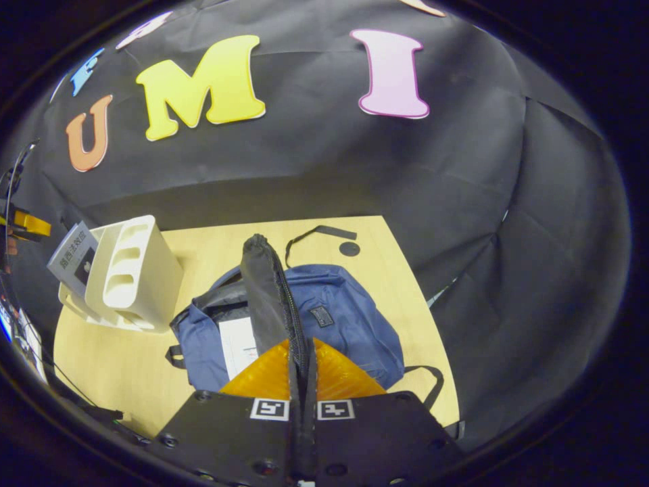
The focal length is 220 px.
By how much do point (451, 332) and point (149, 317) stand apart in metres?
1.084

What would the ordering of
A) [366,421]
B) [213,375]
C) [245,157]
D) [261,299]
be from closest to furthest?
[366,421] < [261,299] < [213,375] < [245,157]

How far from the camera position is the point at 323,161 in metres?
0.527

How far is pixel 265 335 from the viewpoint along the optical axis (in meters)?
0.151

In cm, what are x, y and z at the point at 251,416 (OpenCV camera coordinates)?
(-2.3, 6.8, 5.1)

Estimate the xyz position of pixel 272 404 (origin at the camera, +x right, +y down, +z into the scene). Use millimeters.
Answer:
(-18, 67, 60)

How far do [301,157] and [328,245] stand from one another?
273mm

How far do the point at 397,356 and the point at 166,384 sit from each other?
46.3 centimetres

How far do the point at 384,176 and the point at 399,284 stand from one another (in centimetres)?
32.3

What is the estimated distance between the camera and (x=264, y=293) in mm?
169

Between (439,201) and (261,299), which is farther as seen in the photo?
(439,201)

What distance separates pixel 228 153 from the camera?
49.1cm

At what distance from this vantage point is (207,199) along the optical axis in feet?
1.912

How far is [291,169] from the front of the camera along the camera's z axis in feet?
1.768

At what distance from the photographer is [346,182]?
59.0 centimetres

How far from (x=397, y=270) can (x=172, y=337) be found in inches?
22.57

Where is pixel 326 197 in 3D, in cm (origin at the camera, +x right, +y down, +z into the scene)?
(0.9, -15.1, 62.7)

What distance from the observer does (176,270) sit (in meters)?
0.479

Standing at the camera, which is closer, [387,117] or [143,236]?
[143,236]

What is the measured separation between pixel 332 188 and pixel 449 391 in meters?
0.631

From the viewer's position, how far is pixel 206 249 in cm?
59.2

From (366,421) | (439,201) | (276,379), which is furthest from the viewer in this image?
(439,201)
